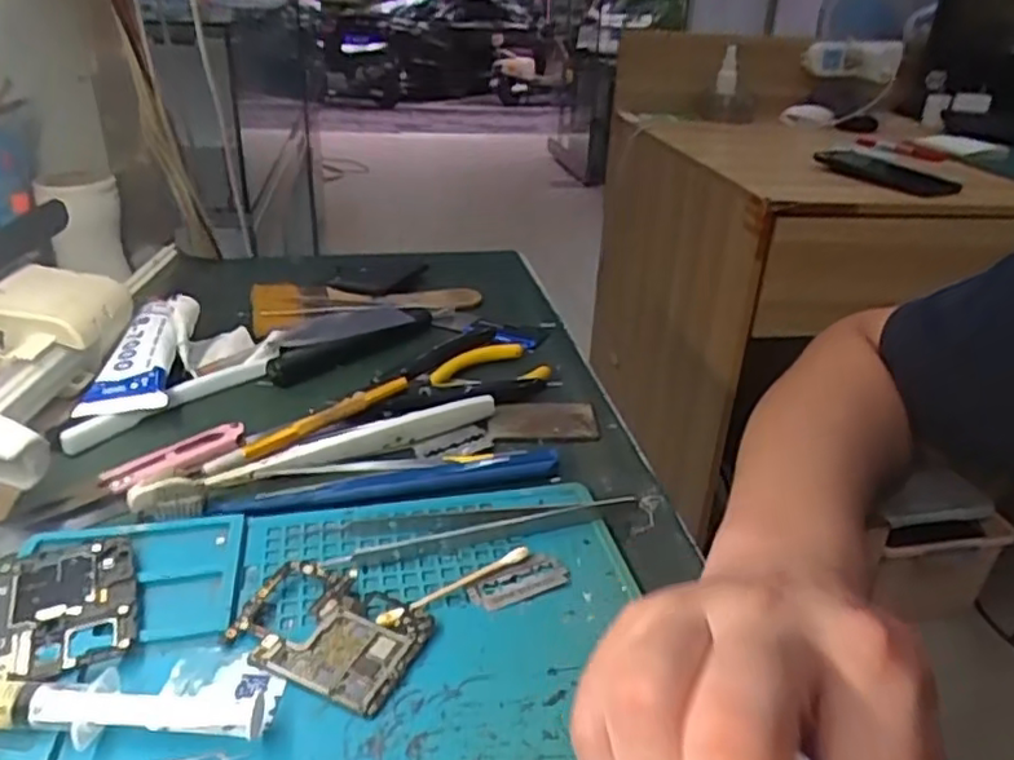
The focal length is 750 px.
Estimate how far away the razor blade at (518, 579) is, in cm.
30.8
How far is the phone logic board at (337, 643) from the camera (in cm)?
28.1
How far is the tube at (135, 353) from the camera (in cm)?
44.2
